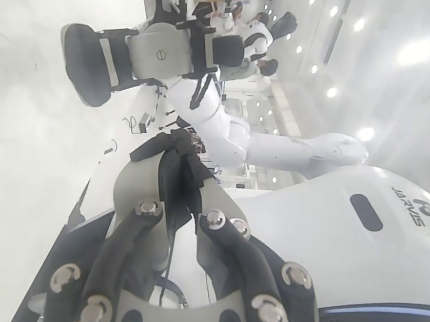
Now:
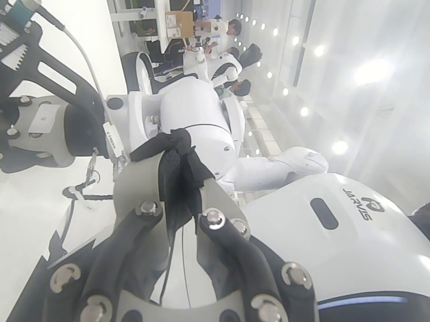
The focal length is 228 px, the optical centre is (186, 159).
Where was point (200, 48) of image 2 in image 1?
[229, 14]
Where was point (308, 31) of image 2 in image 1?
[350, 0]
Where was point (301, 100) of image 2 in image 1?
[330, 79]
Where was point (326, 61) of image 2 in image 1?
[365, 37]
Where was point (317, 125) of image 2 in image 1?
[344, 108]
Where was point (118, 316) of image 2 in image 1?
on the gripper
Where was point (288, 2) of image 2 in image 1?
out of view
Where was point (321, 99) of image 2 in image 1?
[353, 80]
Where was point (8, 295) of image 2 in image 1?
[32, 267]
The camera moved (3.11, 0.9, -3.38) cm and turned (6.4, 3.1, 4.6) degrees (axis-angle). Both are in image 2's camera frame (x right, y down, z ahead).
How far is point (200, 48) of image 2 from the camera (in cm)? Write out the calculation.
Match in image 1: (229, 14)
Lens distortion: small
Corrected for the turn = (229, 14) rotated by (-6.4, -3.1, -4.6) degrees = (204, 46)
Shift in x = 204 - 200 = 4 px, too small to triangulate
Depth by eye ≈ 222.6 cm
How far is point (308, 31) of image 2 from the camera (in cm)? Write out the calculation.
Match in image 1: (350, 0)
Lens distortion: small
Corrected for the turn = (350, 0) rotated by (-6.4, -3.1, -4.6) degrees = (311, 29)
Shift in x = 311 - 308 = 3 px, too small to triangulate
Depth by eye ≈ 520.0 cm
